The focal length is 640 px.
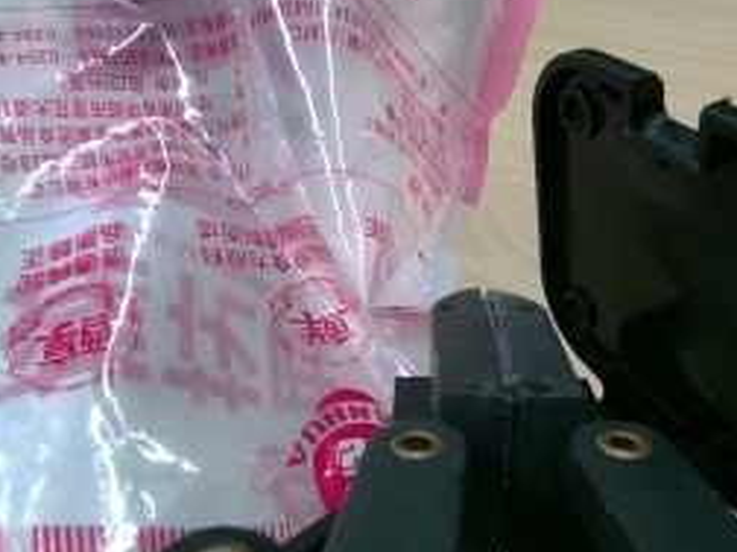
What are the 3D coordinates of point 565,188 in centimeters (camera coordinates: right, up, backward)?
(4.1, 1.8, -12.9)

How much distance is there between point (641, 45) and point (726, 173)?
1.279 feet

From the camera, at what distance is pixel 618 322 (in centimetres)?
13.0

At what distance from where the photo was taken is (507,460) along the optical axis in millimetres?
81

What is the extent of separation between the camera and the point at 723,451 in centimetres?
10.4

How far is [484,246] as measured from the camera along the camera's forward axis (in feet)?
1.083

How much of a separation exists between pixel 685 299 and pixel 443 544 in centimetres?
7.1

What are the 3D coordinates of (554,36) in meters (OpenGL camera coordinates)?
(0.141, 0.181, -0.475)

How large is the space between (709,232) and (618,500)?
5.2cm

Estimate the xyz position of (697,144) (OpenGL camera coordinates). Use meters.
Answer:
(0.047, 0.019, -0.087)

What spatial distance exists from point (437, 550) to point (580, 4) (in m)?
0.532

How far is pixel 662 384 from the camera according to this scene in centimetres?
11.7

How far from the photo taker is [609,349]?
0.453 ft

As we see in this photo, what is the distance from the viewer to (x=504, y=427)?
0.081m

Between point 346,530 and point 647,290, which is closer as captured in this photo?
point 346,530

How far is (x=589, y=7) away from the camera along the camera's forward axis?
0.490m

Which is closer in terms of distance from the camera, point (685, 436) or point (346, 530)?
point (346, 530)

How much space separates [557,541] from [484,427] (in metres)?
0.017

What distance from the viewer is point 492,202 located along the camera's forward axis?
0.353 meters
